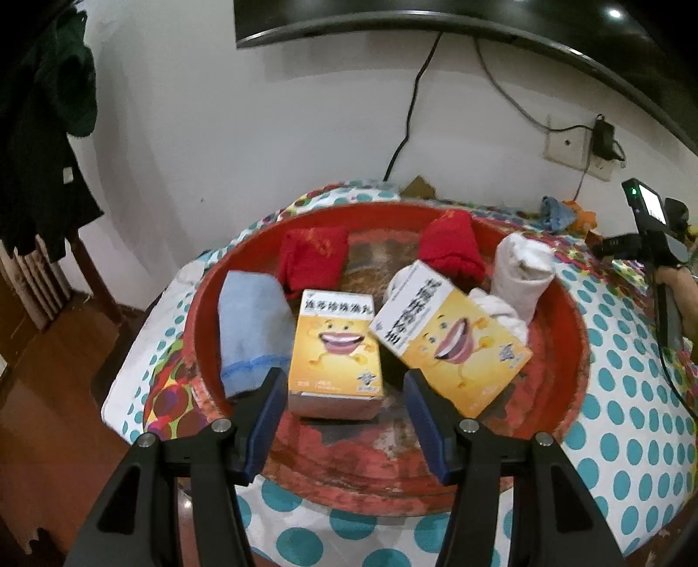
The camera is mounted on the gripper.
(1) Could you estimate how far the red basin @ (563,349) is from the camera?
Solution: Looks like 0.159 m.
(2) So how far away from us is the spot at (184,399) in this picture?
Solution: Roughly 0.165 m from the viewpoint.
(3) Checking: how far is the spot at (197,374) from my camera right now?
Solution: Approximately 0.137 m.
